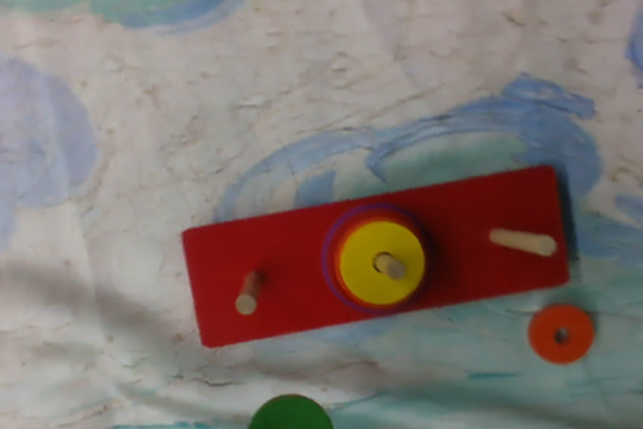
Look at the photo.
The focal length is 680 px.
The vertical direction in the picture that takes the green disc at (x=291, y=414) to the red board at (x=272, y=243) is up.
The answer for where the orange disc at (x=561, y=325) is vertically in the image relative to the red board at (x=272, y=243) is down.
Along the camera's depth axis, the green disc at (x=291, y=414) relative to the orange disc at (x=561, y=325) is closer.
